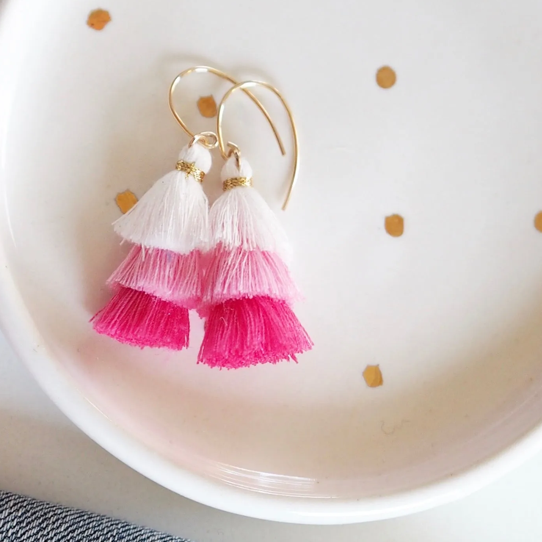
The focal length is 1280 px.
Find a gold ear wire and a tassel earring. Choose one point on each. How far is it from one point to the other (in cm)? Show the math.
Gold ear wire: at (288, 113), depth ≈ 20.1 cm
Tassel earring: at (249, 264), depth ≈ 19.2 cm
Offset across the image ≈ 2.5 cm
Depth offset = 20.1 − 19.2 = 0.9 cm
Straight-line distance = √(offset across the image² + depth offset²) = √(2.5² + 0.9²) = 2.7 cm
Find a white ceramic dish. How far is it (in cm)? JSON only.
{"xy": [371, 151], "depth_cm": 20.2}
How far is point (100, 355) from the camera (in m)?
0.20
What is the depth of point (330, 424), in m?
0.20
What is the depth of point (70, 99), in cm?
20.1
